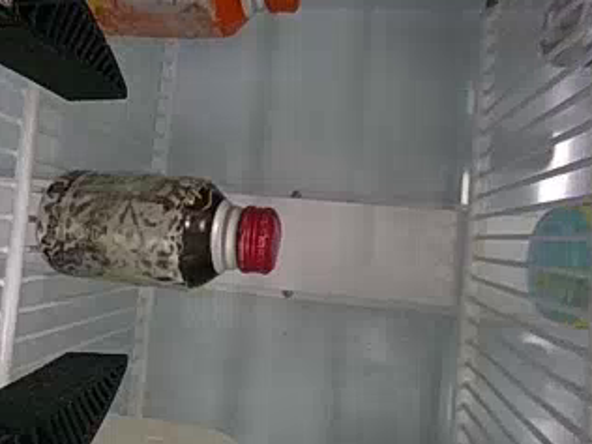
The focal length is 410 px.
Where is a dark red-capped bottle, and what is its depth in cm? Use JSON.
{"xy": [117, 227], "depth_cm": 20.9}
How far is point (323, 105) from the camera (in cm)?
37.3
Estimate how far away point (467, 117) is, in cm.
35.4
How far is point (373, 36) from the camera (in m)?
0.366
